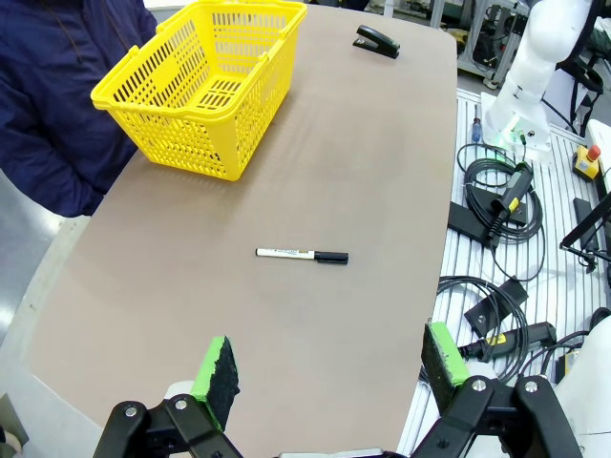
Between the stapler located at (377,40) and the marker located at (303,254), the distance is 59 centimeters.
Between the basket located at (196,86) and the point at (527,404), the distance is 76 centimeters.
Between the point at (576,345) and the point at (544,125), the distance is 57 centimeters.
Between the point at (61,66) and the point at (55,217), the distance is 152 centimeters.
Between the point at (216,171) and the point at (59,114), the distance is 36 centimeters.
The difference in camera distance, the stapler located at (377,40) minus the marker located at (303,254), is 24 centimeters.
